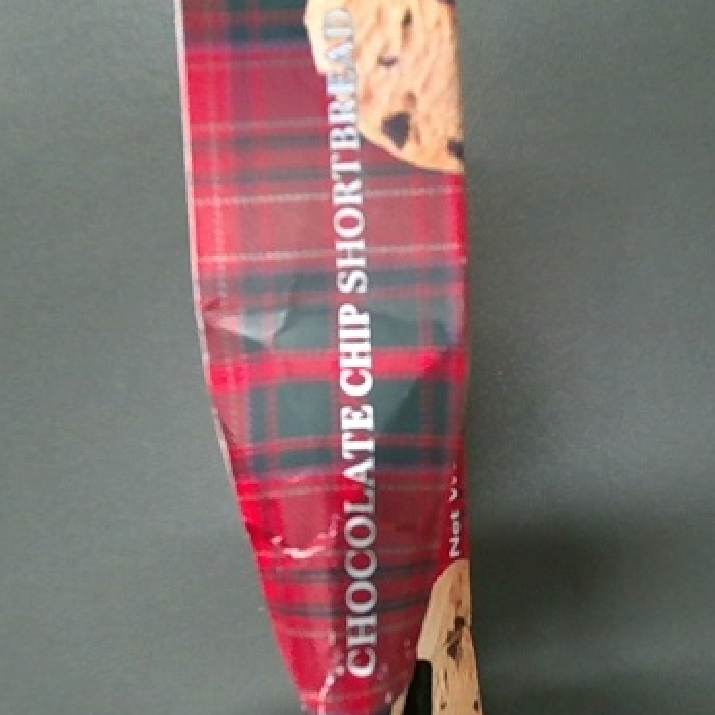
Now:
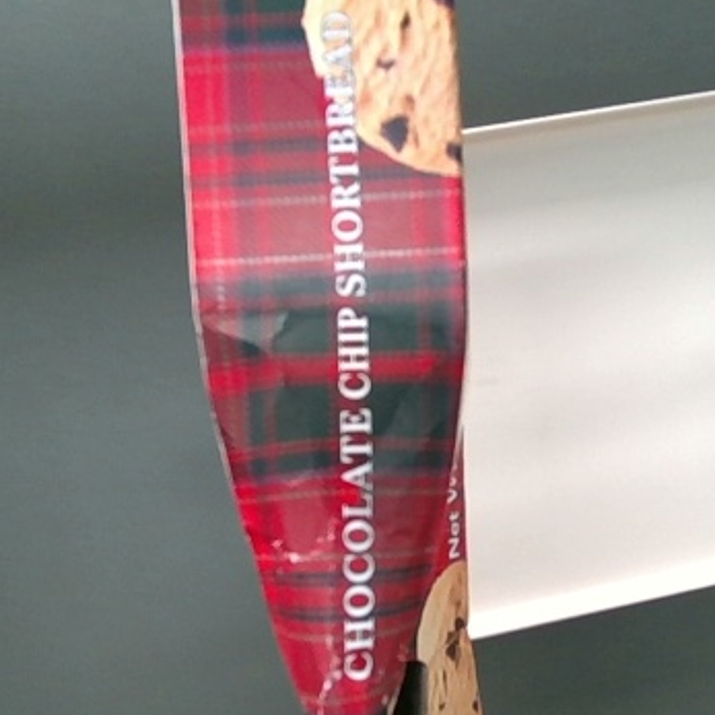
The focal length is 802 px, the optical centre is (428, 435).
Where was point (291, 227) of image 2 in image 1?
moved
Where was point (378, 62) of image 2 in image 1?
moved
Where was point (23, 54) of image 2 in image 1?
out of view
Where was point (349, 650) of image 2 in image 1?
moved
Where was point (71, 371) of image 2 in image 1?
[611, 358]
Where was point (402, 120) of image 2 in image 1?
moved
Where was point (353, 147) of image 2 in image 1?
moved
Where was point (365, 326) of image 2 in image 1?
moved
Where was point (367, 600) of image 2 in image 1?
moved
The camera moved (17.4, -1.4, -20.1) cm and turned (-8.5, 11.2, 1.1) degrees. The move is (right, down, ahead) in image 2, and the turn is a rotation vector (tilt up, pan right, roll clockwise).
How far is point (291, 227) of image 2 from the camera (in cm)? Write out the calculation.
Match in image 1: it moved, so can't triangulate
Estimated depth ≈ 8.6 cm
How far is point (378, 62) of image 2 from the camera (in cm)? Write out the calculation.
Match in image 1: it moved, so can't triangulate
Estimated depth ≈ 8.6 cm
